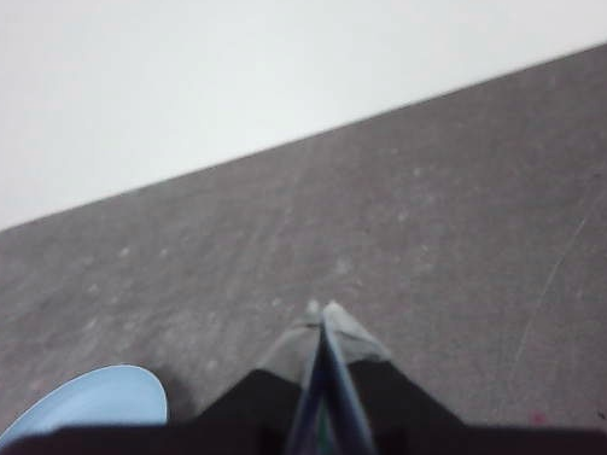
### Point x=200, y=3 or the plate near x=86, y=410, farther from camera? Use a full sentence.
Between the plate near x=86, y=410 and point x=200, y=3, the one that lies farther from the camera is point x=200, y=3.

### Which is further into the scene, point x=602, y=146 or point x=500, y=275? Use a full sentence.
Between point x=602, y=146 and point x=500, y=275, the object deeper in the scene is point x=602, y=146.

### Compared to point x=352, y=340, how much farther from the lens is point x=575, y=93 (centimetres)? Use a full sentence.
Measured from the camera, point x=575, y=93 sits behind point x=352, y=340 by 51.0 centimeters.

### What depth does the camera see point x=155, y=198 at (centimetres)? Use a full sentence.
From the viewpoint of this photo, point x=155, y=198 is 88.7 centimeters away.

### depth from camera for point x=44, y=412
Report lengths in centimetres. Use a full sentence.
The camera is separated from point x=44, y=412 by 53.3 centimeters.

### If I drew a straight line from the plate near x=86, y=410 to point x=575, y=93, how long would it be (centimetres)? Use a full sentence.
The 3D distance between the plate near x=86, y=410 and point x=575, y=93 comes to 62.0 centimeters.

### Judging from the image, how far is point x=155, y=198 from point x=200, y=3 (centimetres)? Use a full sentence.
From point x=155, y=198 to point x=200, y=3 it is 31.3 centimeters.

